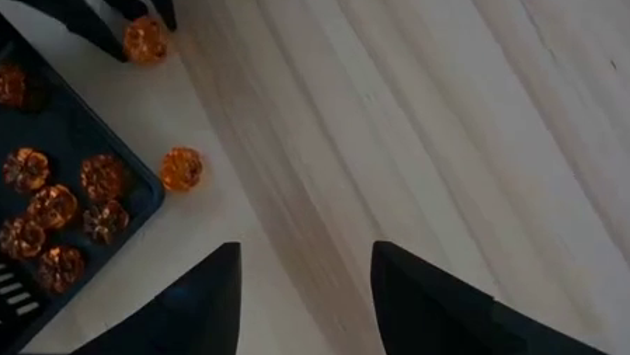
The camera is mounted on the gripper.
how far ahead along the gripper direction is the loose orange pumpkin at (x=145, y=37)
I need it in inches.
6.1 in

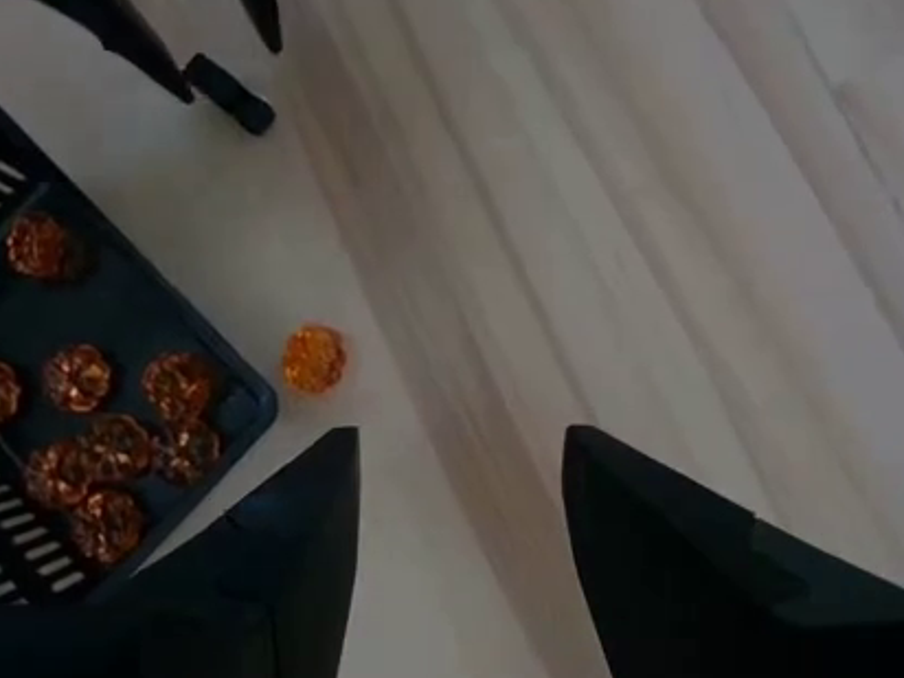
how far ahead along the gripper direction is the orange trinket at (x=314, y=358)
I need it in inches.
4.8 in

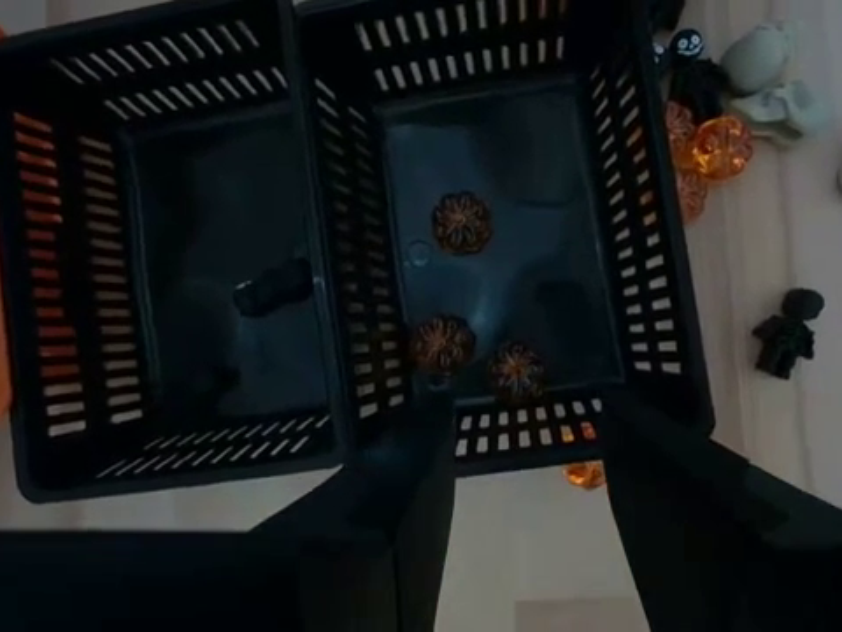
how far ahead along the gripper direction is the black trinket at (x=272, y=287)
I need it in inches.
5.0 in

